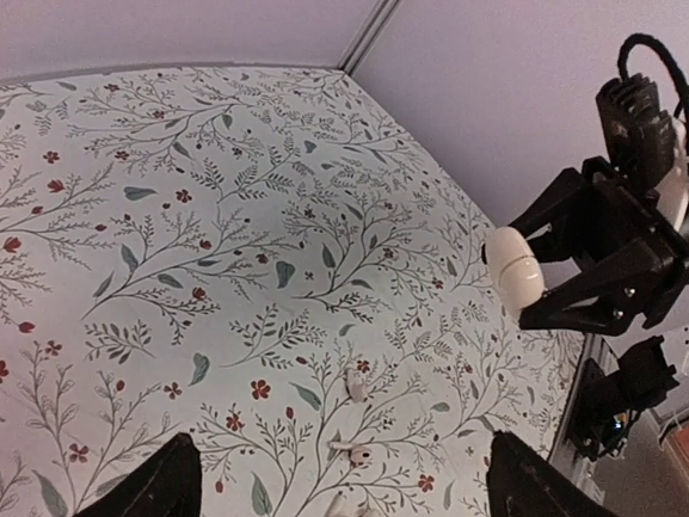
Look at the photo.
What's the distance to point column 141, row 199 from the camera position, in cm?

34.5 cm.

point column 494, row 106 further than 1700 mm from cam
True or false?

False.

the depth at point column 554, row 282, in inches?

24.9 in.

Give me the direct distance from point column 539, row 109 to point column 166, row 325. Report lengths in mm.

665 mm.

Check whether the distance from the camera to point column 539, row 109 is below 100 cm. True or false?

True.

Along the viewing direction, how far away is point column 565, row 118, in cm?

60.5 cm.

